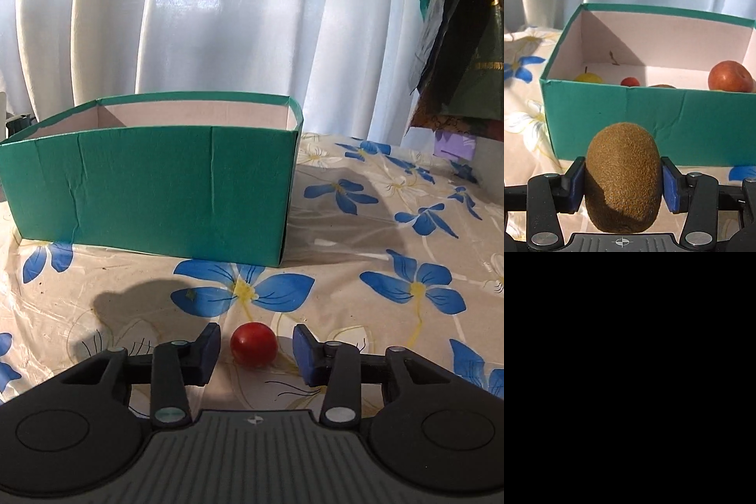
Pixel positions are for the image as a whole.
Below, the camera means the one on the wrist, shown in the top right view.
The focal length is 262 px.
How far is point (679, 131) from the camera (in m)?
0.25
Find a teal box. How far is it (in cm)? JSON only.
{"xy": [675, 128], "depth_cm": 24.3}
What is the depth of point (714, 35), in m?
0.39
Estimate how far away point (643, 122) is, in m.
0.24
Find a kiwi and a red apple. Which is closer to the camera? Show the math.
Kiwi: pixel (622, 176), depth ≈ 11.2 cm
Red apple: pixel (729, 76), depth ≈ 33.8 cm
Compare the depths: 11.2 < 33.8
Closer: kiwi
